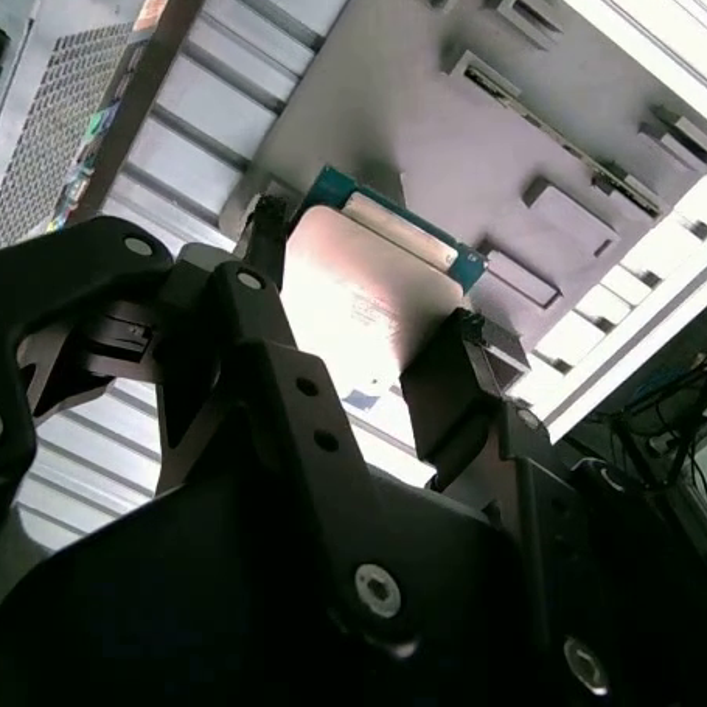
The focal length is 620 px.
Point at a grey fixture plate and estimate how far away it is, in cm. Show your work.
Pixel: (387, 109)
Opposite edges: (314, 62), (624, 253)
Apparent size = sqrt((624 - 314)^2 + (253 - 62)^2) = 364 px
Real size ≈ 21.5 cm
Depth = focal length * real size / apparent size = 620 * 21.5 / 364 = 36.6 cm
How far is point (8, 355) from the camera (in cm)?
7.4
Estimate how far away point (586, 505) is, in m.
0.105
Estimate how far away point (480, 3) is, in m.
0.310
